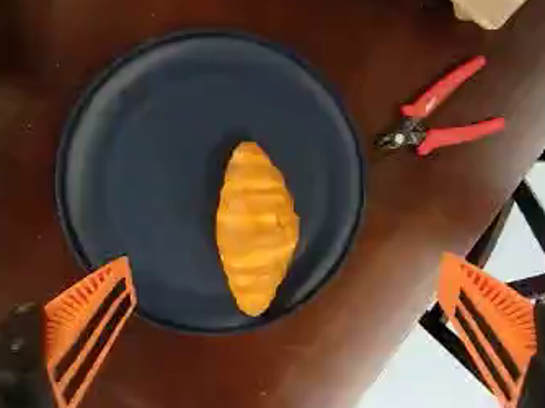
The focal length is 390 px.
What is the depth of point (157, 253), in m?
0.347
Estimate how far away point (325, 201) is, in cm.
35.9
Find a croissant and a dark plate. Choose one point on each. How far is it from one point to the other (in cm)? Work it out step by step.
Croissant: pixel (256, 222), depth ≈ 30.9 cm
Dark plate: pixel (150, 136), depth ≈ 33.9 cm
Offset in the image plane ≈ 12.0 cm
Depth offset = 33.9 - 30.9 = 3.0 cm
Total distance = sqrt(offset in the image plane^2 + depth offset^2) = sqrt(12.0^2 + 3.0^2) = 12.4 cm
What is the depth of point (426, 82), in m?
0.366
